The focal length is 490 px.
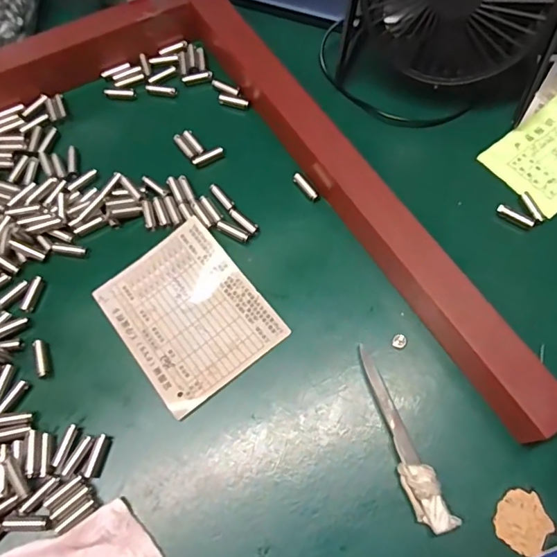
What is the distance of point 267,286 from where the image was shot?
1.075 ft

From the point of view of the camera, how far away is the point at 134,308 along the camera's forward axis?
12.89 inches

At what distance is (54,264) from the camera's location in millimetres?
344

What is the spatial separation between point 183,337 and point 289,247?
93 mm

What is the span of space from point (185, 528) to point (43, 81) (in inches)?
14.05

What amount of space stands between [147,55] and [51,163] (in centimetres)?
12.7

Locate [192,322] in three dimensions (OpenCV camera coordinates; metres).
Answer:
(-0.057, 0.029, 0.322)

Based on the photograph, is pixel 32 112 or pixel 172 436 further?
pixel 32 112

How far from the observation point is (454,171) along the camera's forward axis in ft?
1.179

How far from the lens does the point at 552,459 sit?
10.86 inches

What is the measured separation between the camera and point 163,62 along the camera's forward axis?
0.411m

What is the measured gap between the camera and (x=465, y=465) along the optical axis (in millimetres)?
278

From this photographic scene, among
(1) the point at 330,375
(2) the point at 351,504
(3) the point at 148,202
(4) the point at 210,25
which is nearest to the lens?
(2) the point at 351,504

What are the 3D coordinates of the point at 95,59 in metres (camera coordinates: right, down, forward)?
(-0.151, -0.180, 0.400)

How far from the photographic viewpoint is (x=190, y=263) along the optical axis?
0.336m

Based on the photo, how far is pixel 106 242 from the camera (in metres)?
0.350

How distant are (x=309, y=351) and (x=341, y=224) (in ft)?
0.303

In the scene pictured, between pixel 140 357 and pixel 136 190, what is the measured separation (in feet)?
0.409

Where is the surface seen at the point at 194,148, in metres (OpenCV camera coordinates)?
(-0.064, -0.099, 0.371)

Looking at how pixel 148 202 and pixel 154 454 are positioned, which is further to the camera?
pixel 148 202

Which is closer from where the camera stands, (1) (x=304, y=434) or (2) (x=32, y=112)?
(1) (x=304, y=434)

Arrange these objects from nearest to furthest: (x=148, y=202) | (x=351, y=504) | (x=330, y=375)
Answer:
(x=351, y=504)
(x=330, y=375)
(x=148, y=202)

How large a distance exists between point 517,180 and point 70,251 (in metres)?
0.320
